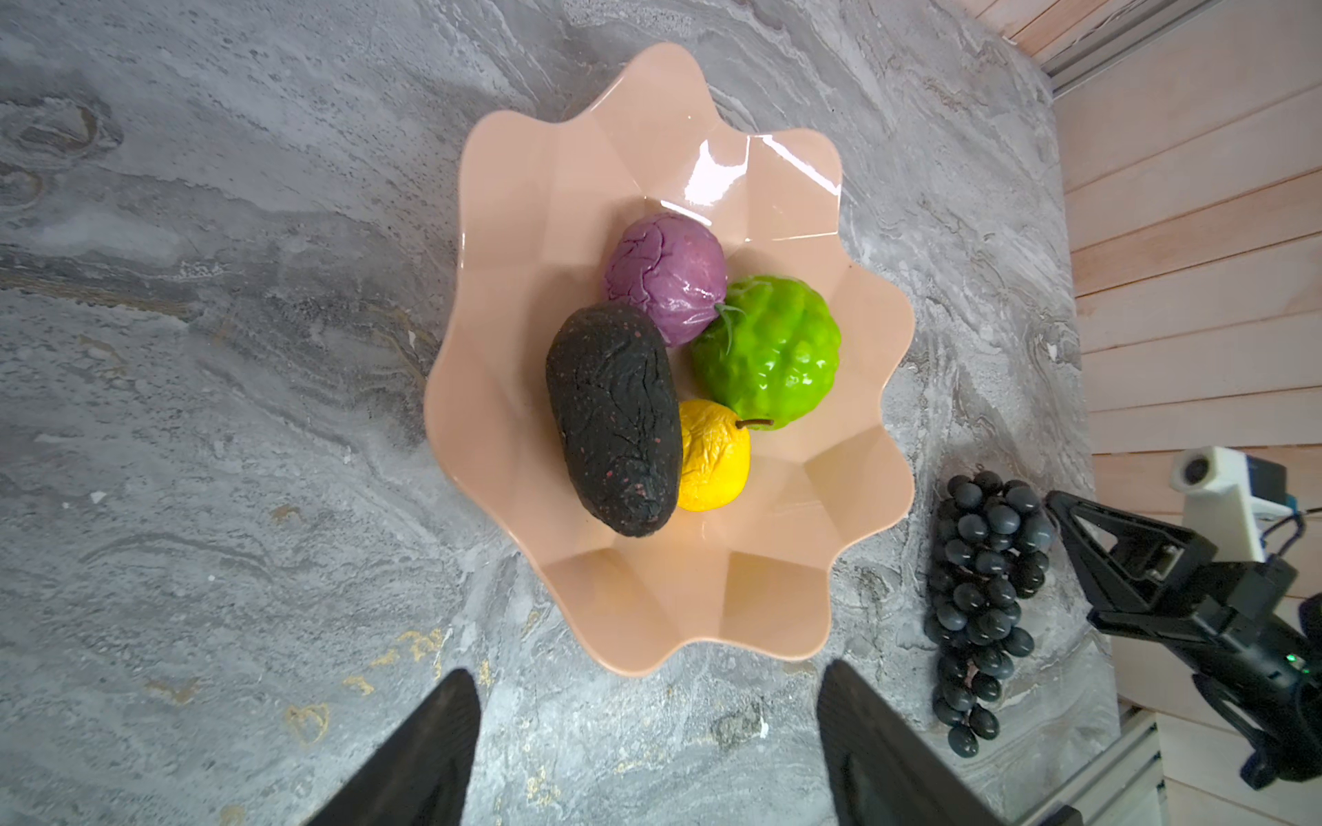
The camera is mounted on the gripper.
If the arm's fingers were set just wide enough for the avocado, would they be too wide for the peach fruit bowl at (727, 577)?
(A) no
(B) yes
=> A
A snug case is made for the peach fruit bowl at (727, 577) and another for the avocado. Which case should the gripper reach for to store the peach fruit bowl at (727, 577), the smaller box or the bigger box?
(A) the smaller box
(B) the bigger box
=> B
